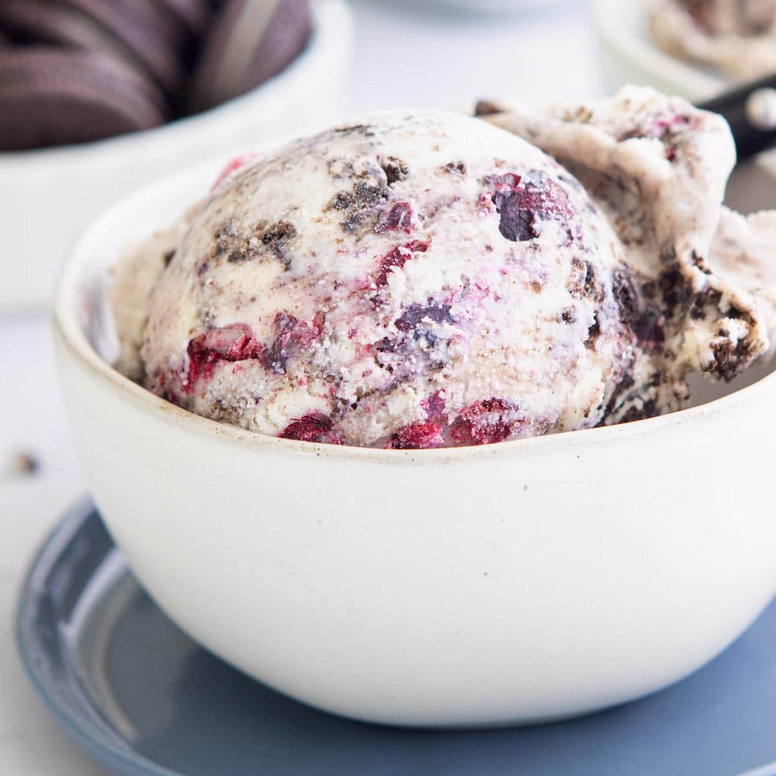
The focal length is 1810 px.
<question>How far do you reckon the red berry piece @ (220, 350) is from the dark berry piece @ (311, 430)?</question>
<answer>0.016 m</answer>
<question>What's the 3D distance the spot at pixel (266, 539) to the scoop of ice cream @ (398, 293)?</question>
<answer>About 0.035 m.</answer>
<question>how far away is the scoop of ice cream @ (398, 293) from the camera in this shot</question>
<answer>Depth: 0.223 m.</answer>
